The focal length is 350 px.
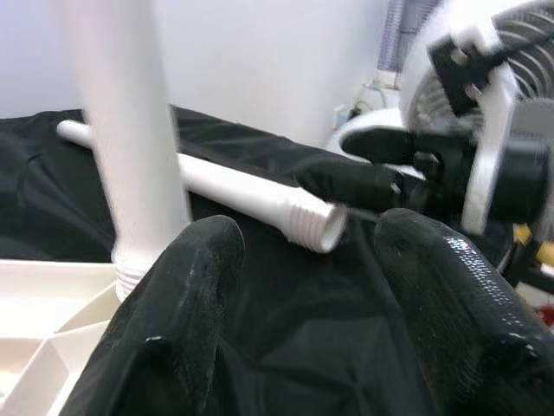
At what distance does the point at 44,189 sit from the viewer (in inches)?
12.35

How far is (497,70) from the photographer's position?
16.1 centimetres

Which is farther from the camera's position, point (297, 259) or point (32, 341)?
point (297, 259)

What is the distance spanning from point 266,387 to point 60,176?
0.282 m

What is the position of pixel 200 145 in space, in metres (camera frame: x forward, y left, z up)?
(0.443, 0.102, 0.077)

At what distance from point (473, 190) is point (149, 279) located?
0.164 m

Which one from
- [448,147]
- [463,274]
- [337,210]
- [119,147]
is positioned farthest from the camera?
[337,210]

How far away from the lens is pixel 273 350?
0.209 metres

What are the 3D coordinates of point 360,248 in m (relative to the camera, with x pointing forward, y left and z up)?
(0.286, -0.064, -0.034)

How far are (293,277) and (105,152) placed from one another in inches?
6.10

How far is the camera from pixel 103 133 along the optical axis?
154 millimetres

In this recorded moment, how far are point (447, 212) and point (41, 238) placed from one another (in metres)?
0.289

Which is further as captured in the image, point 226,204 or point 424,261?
point 226,204

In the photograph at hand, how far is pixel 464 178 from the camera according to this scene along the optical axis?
0.609ft

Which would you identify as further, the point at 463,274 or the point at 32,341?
the point at 32,341

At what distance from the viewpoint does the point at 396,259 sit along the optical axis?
0.088 metres

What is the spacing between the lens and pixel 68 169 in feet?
1.147

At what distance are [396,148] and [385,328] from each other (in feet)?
0.394

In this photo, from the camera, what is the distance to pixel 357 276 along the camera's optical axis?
26.2 centimetres

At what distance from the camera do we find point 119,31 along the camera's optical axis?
0.131 meters

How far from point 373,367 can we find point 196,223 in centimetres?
15.8

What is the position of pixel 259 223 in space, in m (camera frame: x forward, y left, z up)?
(0.308, 0.020, -0.015)

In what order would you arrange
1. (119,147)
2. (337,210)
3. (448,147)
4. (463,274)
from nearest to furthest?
(463,274) → (119,147) → (448,147) → (337,210)
